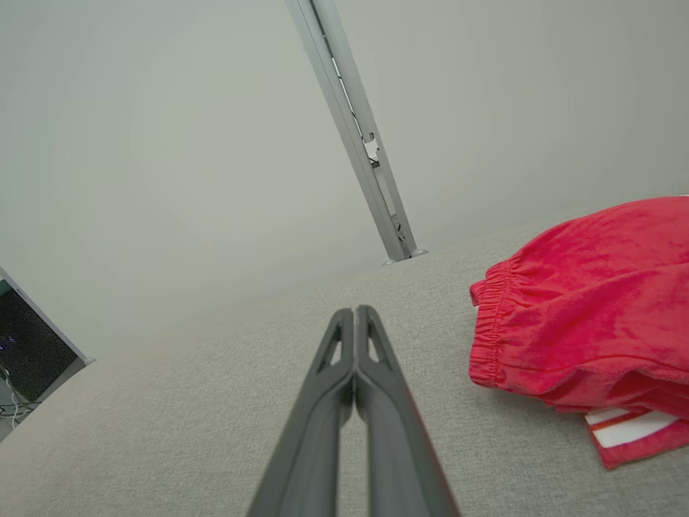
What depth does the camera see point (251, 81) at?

The z-distance from the camera to point (251, 81) is 614 mm.

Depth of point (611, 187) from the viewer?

The z-distance from the camera to point (611, 187) is 626 mm.

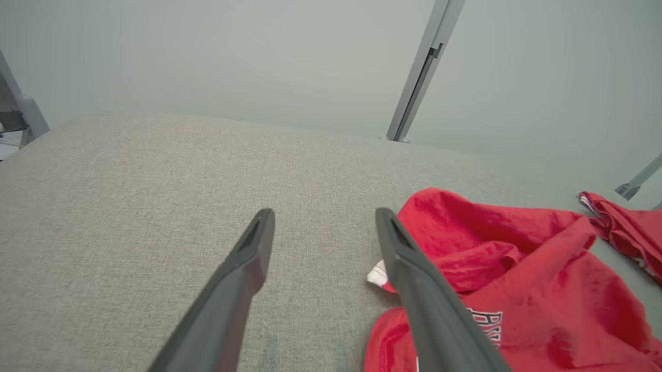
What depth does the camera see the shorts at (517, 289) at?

The z-distance from the camera to the shorts at (517, 289) is 157 mm.

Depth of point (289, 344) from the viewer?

The z-distance from the camera to point (289, 344) is 168 mm.

